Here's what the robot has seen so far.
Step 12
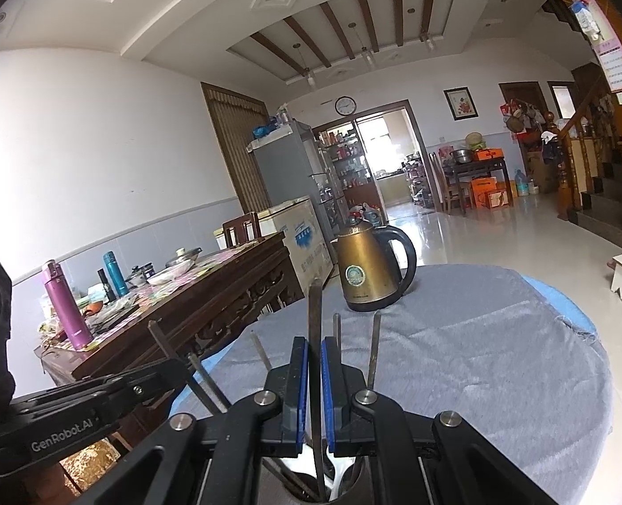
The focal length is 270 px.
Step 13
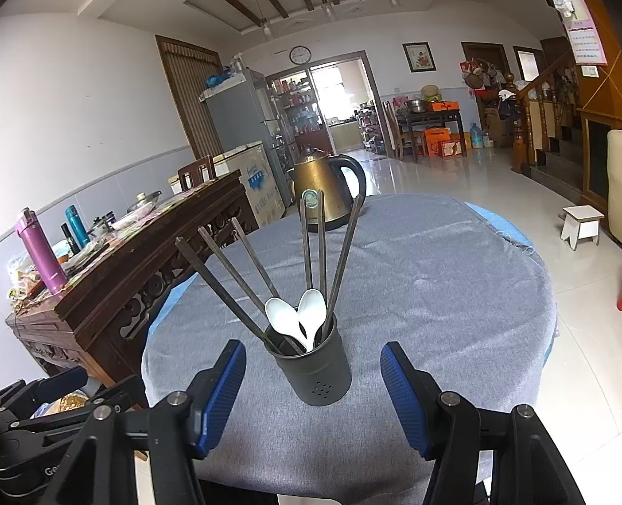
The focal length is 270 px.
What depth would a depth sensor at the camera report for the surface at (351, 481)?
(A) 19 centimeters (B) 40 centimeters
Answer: A
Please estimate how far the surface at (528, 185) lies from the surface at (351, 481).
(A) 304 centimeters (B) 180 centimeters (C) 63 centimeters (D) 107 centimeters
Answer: A
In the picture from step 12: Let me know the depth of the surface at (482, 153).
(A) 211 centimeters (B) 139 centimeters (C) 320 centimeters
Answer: C
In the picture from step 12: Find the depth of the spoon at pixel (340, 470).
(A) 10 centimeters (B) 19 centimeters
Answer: B
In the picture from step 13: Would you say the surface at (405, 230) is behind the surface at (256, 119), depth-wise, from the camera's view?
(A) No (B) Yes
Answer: A
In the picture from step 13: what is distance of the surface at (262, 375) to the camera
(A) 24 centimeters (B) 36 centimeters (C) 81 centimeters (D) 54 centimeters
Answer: B
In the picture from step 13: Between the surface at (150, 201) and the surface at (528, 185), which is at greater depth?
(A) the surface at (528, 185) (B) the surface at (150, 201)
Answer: A
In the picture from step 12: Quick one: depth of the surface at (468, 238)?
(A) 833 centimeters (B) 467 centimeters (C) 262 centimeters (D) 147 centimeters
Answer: C
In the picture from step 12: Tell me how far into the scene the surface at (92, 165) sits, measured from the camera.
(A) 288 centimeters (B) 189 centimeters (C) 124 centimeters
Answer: C
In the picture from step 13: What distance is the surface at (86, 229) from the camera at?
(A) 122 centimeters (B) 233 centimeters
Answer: A
